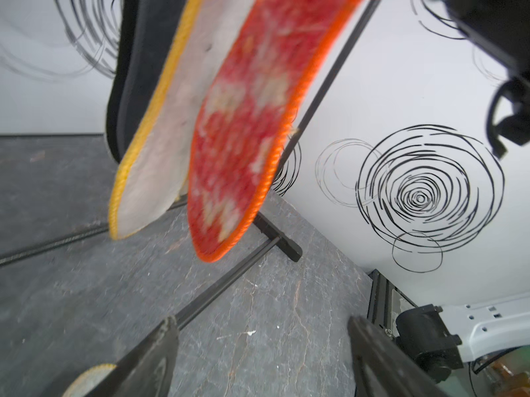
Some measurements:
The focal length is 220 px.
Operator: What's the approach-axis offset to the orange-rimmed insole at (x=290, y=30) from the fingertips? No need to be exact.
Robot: approximately 6 cm
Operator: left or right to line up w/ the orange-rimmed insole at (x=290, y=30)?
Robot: right
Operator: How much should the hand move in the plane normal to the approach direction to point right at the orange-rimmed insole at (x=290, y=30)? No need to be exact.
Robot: right by 1 cm, up by 11 cm
